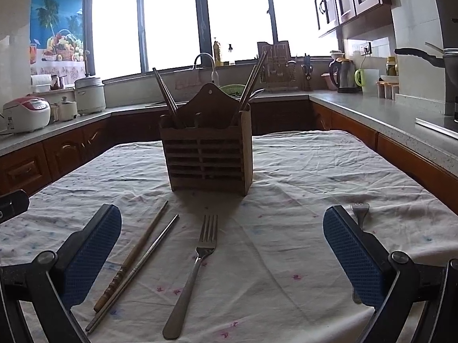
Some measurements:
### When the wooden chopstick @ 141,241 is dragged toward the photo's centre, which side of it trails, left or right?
left

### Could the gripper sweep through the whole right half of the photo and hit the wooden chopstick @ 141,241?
no

